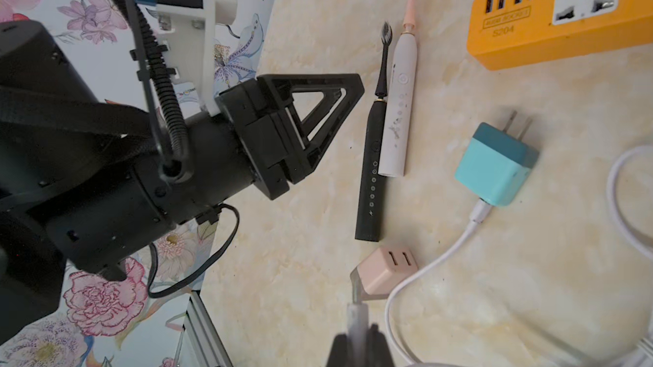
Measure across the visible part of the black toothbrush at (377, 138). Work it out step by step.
Physical span ≈ 21.3 cm
Opposite edges: (367, 240), (389, 26)
Span in the image = √((389 − 367)² + (240 − 26)²) = 215 px
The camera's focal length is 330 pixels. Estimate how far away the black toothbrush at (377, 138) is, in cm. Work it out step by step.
Distance = focal length × physical span ÷ span in the image = 330 × 21.3 ÷ 215 = 32.7 cm
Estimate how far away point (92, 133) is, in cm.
15.6
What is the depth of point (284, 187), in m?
0.20
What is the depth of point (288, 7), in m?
0.58
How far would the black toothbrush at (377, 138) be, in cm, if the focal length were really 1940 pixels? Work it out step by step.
Distance = focal length × physical span ÷ span in the image = 1940 × 21.3 ÷ 215 = 192.2 cm
